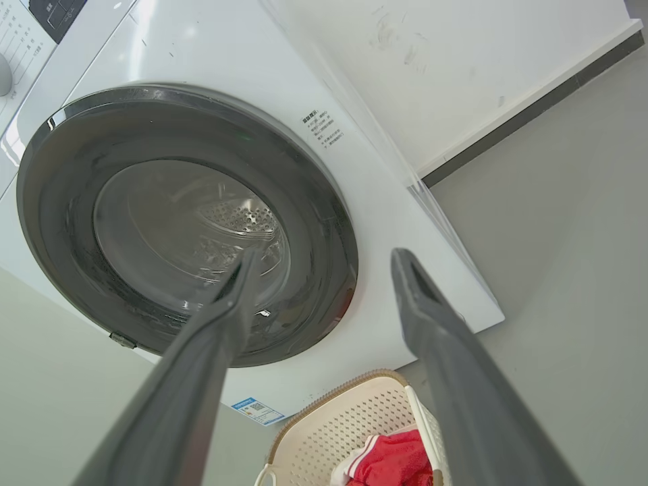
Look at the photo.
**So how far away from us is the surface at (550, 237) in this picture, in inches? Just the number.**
27.0

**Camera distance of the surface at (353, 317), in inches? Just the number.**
23.4

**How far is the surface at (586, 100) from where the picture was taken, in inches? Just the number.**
33.9

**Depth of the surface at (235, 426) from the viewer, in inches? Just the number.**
37.9

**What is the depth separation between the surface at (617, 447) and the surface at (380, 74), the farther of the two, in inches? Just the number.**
19.4

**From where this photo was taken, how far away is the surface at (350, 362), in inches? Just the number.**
26.4

